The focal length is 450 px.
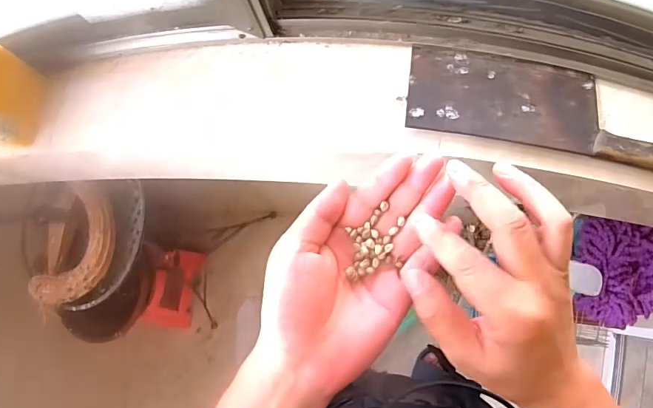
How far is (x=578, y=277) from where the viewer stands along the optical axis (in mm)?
818

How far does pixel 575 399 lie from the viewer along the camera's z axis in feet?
0.797

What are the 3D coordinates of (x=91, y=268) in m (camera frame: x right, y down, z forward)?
(-0.451, 0.098, 0.777)

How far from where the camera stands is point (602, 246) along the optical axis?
79.3 cm

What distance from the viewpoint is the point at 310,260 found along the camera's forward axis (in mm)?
277

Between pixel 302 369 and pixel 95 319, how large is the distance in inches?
43.23

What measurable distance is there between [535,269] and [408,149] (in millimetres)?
217

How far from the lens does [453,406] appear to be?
1.399 feet

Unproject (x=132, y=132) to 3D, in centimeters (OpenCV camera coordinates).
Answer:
(-24.8, -10.1, 54.0)

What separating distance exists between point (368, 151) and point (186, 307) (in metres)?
1.216

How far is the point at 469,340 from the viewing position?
0.826 ft

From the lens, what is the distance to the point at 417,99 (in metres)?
0.419

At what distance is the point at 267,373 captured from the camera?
0.882 ft

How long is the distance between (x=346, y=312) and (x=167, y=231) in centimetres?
126.9

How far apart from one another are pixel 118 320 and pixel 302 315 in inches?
43.71

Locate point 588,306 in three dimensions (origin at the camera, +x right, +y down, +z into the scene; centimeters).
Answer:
(55.4, 19.8, 82.6)

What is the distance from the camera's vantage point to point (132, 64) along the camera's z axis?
492 millimetres
